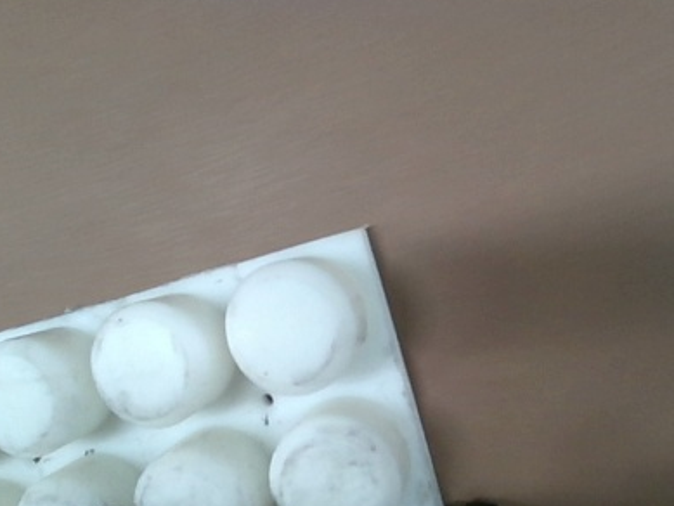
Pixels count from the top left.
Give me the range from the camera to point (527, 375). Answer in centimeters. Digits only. 14.1
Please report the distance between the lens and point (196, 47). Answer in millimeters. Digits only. 156
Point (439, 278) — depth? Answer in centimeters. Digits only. 14.4
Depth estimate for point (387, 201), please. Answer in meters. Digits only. 0.147
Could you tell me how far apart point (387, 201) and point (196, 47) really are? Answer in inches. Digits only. 2.2
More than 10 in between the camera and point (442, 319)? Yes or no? No
